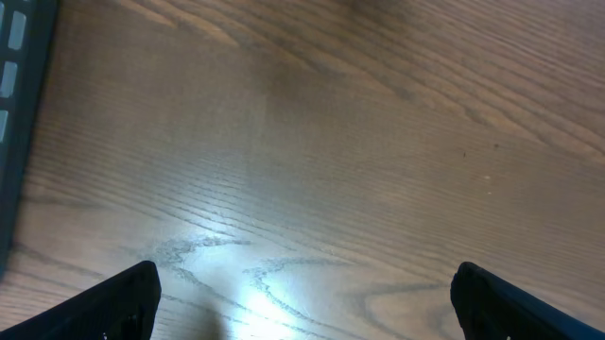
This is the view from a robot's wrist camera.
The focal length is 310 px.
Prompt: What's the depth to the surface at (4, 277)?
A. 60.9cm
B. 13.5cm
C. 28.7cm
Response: C. 28.7cm

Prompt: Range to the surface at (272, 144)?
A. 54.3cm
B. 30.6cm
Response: B. 30.6cm

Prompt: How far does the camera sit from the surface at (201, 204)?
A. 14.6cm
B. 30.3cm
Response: B. 30.3cm

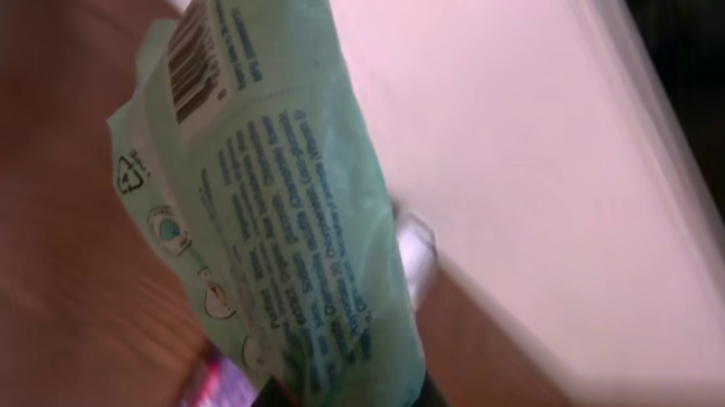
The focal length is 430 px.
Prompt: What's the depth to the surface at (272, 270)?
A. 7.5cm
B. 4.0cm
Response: A. 7.5cm

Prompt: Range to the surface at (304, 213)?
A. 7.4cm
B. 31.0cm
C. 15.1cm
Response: A. 7.4cm

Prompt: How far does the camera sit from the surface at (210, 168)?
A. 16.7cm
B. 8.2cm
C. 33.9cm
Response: B. 8.2cm

